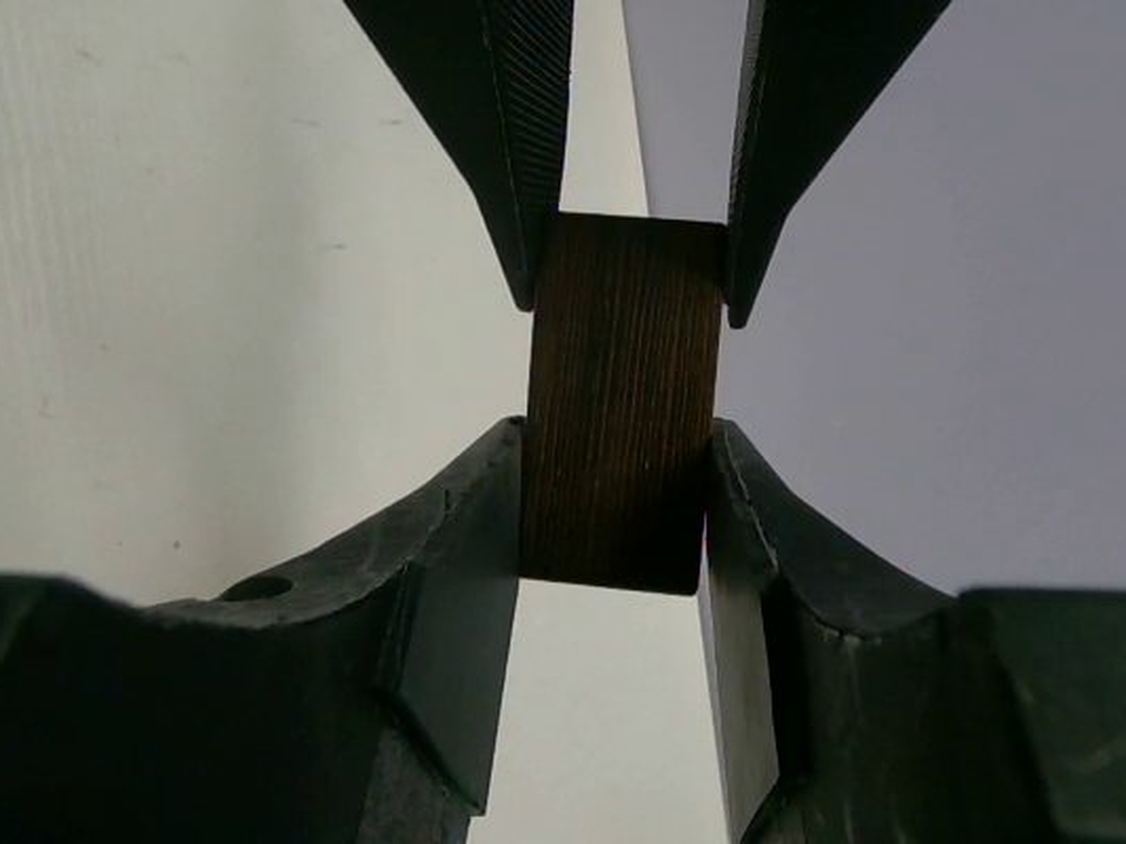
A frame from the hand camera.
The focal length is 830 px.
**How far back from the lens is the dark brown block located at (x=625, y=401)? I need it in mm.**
134

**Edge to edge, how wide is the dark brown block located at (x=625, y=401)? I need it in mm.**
30

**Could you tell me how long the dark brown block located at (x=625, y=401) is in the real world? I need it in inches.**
2.3

